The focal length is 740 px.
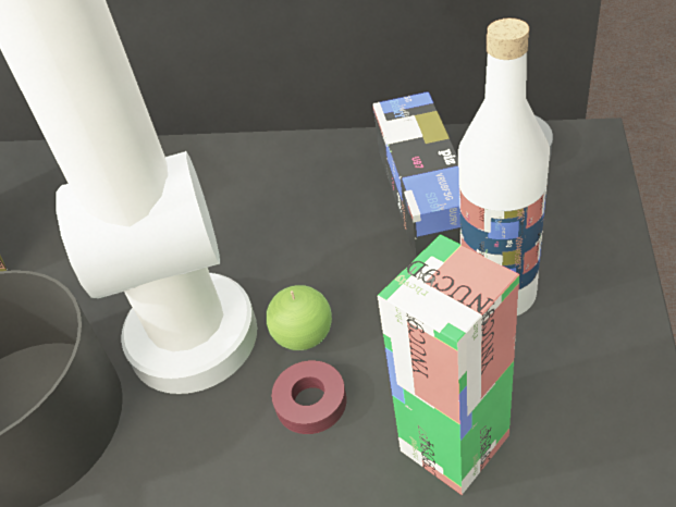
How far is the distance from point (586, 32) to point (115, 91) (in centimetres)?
86.6

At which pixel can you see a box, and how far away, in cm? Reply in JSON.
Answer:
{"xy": [420, 169], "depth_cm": 80.1}

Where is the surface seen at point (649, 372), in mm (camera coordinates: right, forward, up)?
(285, 678, -109)

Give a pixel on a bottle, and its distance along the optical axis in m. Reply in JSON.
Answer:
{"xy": [505, 165], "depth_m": 0.603}

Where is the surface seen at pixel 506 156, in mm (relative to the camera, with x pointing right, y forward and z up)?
(137, 600, 79)

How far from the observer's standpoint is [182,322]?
694mm

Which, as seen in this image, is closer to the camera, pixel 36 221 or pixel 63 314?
pixel 63 314

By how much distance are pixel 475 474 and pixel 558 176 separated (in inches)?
15.66

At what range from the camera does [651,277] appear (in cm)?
75.1

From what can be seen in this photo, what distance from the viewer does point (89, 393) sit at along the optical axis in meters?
0.66

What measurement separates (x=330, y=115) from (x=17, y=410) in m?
0.79

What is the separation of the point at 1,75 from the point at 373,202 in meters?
0.86

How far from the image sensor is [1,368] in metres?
0.78

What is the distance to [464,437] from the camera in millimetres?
560

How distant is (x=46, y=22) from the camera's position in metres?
0.48

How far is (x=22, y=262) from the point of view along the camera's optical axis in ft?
2.93

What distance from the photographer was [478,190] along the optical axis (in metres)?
0.63

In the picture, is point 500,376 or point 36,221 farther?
point 36,221

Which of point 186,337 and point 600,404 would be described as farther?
point 186,337
